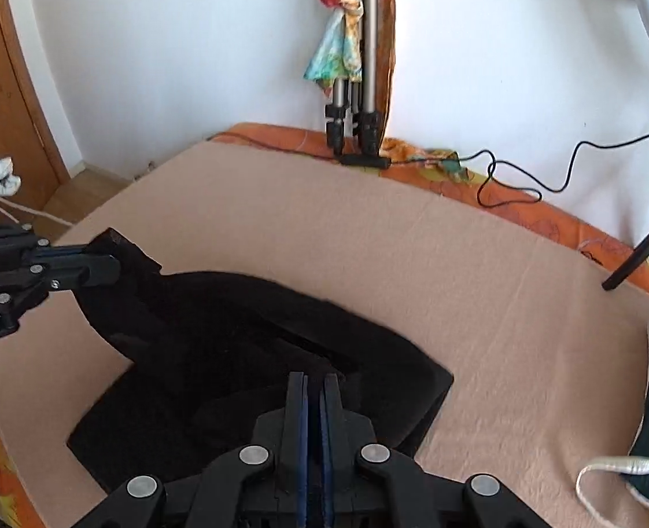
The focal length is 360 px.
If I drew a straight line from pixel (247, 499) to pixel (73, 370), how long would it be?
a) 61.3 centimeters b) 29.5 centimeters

b) 29.5 centimeters

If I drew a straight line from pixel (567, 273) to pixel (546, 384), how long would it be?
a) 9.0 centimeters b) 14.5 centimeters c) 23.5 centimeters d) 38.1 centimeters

b) 14.5 centimeters

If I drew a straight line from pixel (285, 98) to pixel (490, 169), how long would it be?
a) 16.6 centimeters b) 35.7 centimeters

b) 35.7 centimeters

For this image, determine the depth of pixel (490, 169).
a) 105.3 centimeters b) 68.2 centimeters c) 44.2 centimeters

c) 44.2 centimeters

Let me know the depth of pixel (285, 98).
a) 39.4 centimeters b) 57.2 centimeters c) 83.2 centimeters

b) 57.2 centimeters

